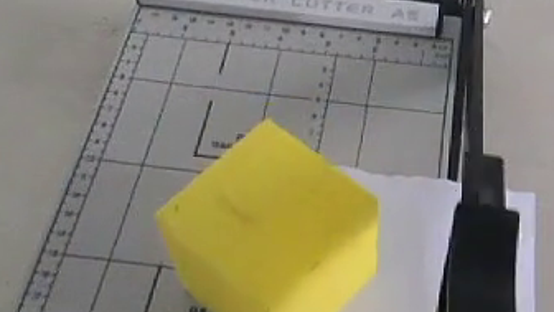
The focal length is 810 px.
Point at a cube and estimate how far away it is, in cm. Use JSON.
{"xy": [269, 235], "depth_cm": 30.2}
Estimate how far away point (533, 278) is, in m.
0.372
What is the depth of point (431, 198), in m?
0.379
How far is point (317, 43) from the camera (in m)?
0.434
